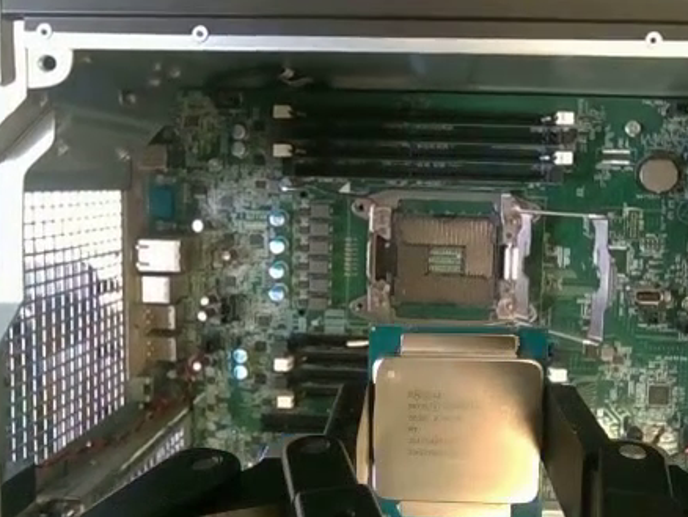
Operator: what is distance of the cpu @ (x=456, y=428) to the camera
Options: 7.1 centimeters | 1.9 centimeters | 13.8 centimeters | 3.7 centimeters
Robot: 13.8 centimeters
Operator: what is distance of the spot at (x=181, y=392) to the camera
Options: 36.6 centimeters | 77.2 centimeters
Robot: 36.6 centimeters
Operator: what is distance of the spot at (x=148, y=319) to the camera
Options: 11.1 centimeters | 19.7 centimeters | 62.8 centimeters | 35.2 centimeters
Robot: 35.2 centimeters
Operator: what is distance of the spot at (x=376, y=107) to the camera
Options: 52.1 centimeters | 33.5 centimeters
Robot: 33.5 centimeters
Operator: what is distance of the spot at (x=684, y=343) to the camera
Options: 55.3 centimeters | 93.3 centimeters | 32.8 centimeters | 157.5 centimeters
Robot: 32.8 centimeters
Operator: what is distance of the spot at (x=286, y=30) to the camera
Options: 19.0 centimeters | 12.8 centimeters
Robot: 19.0 centimeters
